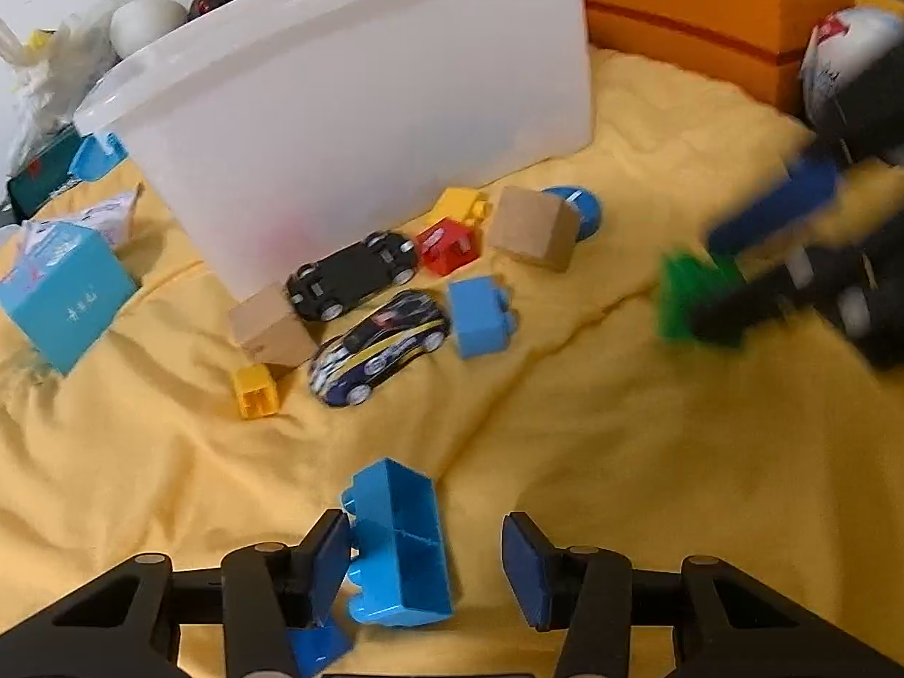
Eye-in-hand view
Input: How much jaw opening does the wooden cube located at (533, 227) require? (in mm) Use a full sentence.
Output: To fit around the wooden cube located at (533, 227), the fingers should spread 38 mm.
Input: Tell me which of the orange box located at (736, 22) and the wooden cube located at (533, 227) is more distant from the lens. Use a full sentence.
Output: Between the orange box located at (736, 22) and the wooden cube located at (533, 227), the object deeper in the scene is the orange box.
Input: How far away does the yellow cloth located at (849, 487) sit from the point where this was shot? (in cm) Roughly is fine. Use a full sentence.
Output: The yellow cloth located at (849, 487) sits 14 cm from the camera.
